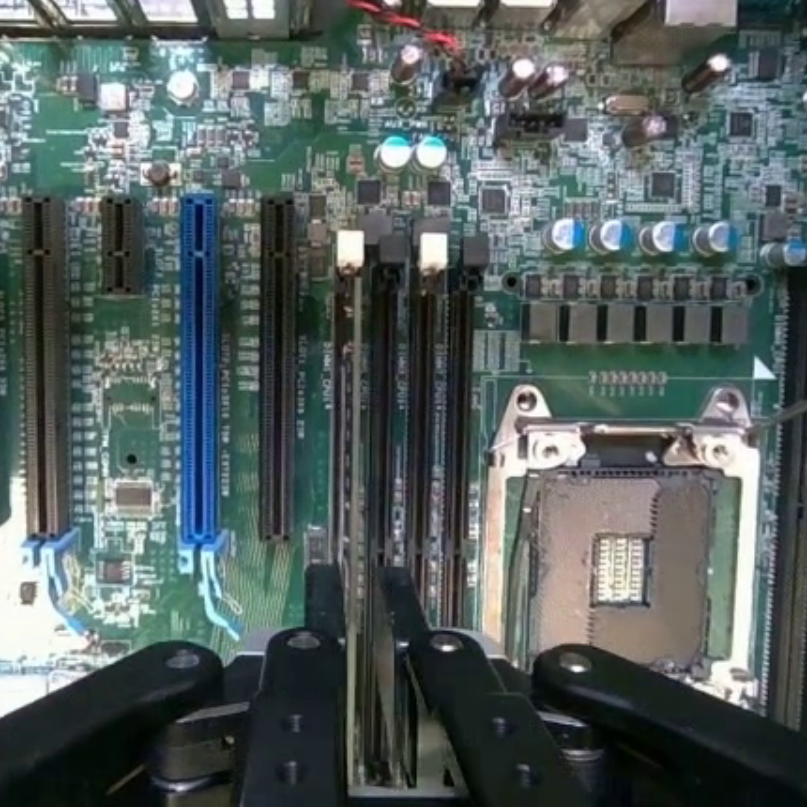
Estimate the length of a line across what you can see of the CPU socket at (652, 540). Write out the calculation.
Actual span ≈ 7.8 cm
Edges: (481, 536), (756, 544)
Apparent span = √((756 − 481)² + (544 − 536)²) = 275 px
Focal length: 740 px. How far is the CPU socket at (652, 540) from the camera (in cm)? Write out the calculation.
Distance = focal length × actual span / apparent span = 740 × 7.8 / 275 = 21.0 cm
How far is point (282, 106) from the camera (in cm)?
19.6
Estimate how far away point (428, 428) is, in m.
0.200
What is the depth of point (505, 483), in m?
0.202
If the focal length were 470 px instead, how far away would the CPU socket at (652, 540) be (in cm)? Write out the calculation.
Distance = focal length × actual span / apparent span = 470 × 7.8 / 275 = 13.3 cm
